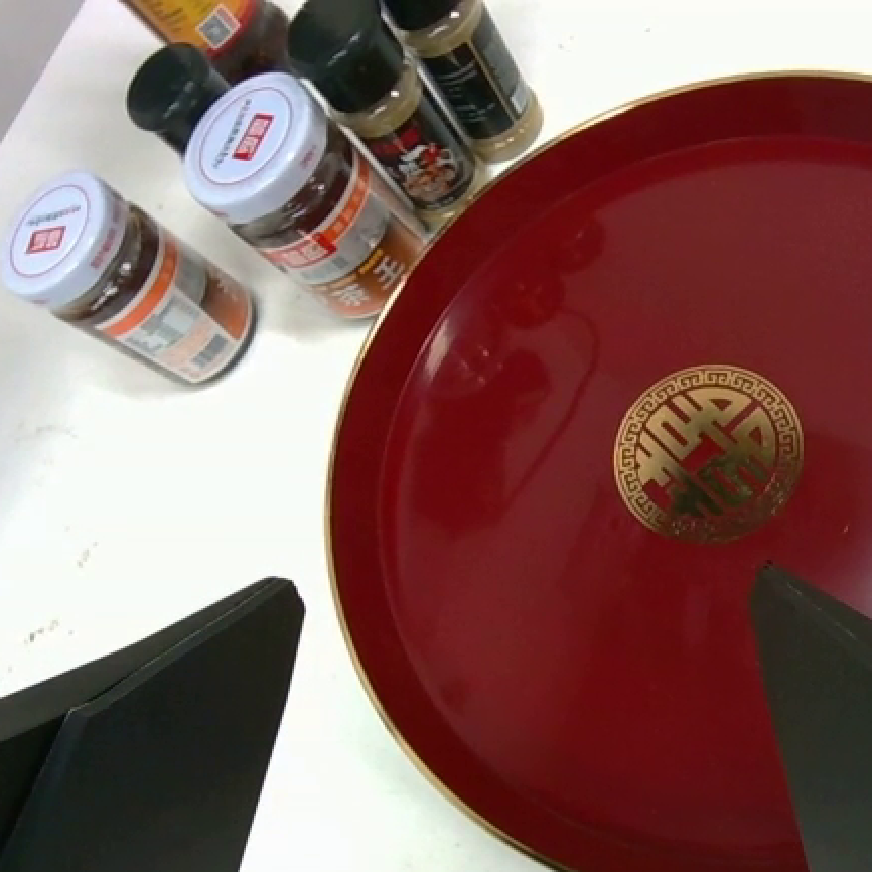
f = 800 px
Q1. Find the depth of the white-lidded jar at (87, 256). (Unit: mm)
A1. Around 322 mm

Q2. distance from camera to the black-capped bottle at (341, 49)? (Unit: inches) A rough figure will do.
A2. Around 11 in

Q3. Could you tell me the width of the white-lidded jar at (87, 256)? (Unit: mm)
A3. Around 57 mm

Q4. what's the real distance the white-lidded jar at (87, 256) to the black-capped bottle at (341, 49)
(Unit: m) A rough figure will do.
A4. Around 0.14 m

